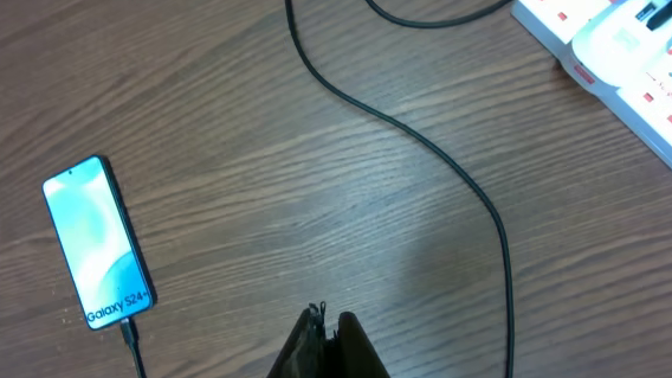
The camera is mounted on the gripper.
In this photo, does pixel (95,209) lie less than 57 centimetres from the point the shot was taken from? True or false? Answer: True.
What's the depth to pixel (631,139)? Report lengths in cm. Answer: 30.1
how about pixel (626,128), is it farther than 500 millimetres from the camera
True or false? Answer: False.
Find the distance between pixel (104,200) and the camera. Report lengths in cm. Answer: 37.2
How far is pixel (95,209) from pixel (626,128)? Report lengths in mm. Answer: 477
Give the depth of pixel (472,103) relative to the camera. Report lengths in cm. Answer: 32.4
